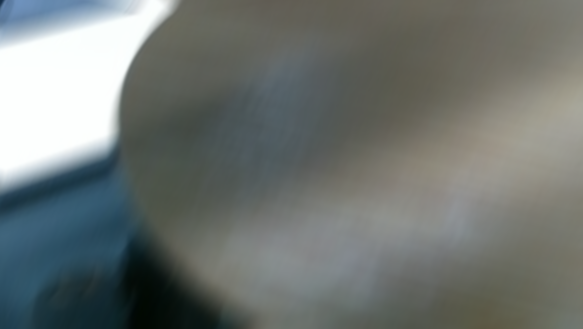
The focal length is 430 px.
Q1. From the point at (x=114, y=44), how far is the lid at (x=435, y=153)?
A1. 12.2 inches

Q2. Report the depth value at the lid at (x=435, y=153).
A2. 1.5 inches

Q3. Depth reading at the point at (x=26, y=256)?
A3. 7.3 inches

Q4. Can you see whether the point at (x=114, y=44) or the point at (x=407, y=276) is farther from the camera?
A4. the point at (x=114, y=44)

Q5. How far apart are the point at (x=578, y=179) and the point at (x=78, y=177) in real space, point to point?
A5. 8.4 inches

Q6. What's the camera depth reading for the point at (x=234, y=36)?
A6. 2.0 inches

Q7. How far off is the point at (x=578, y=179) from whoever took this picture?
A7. 1.4 inches

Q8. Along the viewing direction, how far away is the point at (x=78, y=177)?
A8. 8.3 inches

